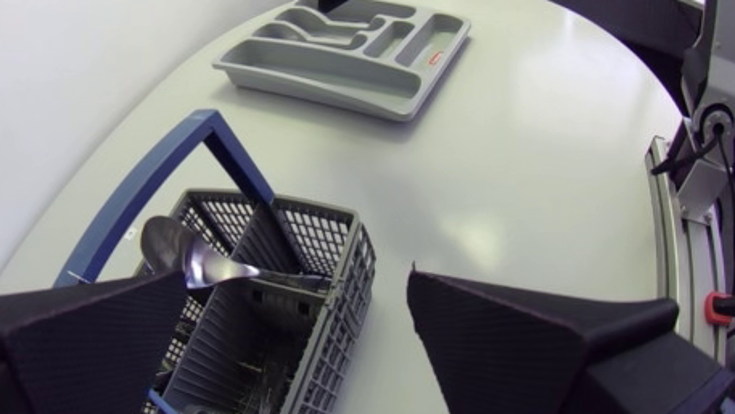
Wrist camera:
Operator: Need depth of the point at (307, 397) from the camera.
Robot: 19 centimeters from the camera.
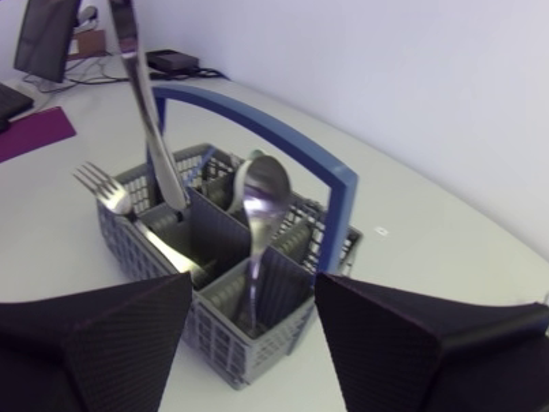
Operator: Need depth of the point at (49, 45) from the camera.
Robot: 70 centimeters from the camera.
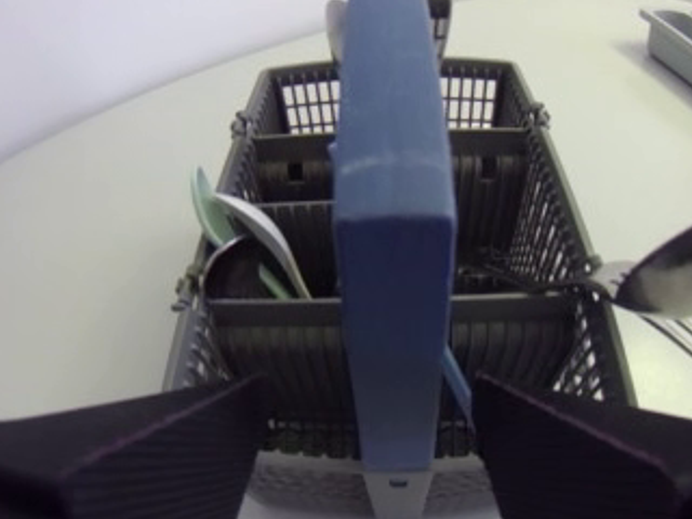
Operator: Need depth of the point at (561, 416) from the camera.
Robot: 7 centimeters from the camera.
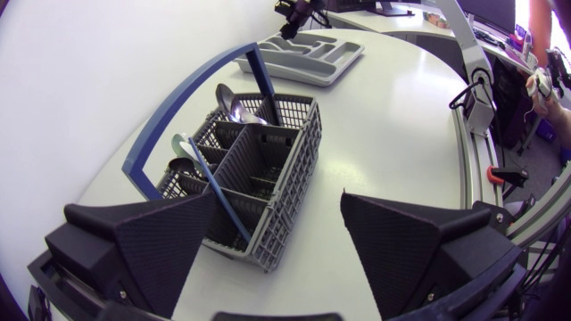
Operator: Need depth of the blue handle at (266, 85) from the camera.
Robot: 28 centimeters from the camera.
